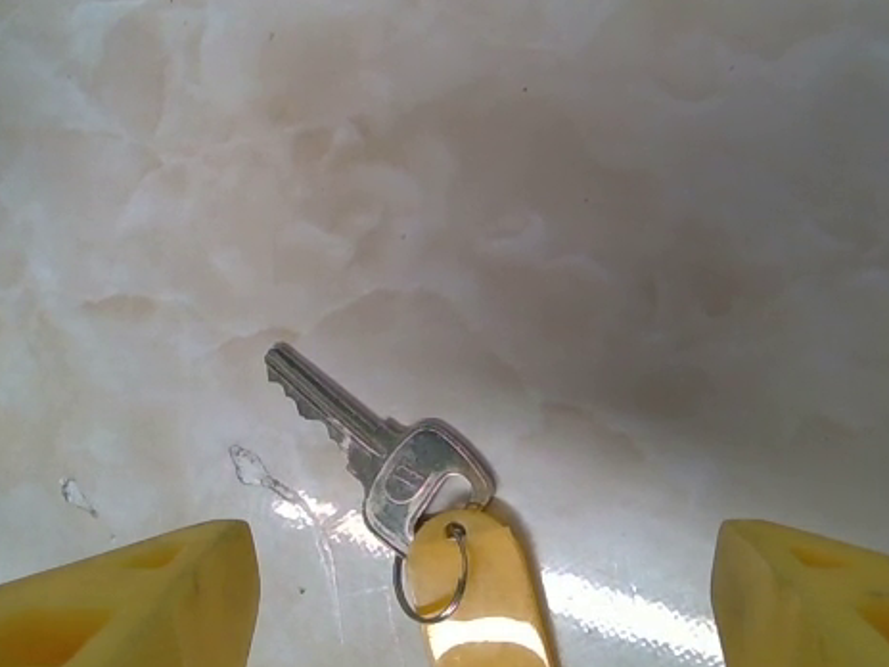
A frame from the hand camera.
[request] How far apart are the fingertips and the yellow-tagged key at (414, 460)?
[a] 2.2 centimeters [b] 10.7 centimeters [c] 4.9 centimeters [d] 23.4 centimeters
[reply] [c]
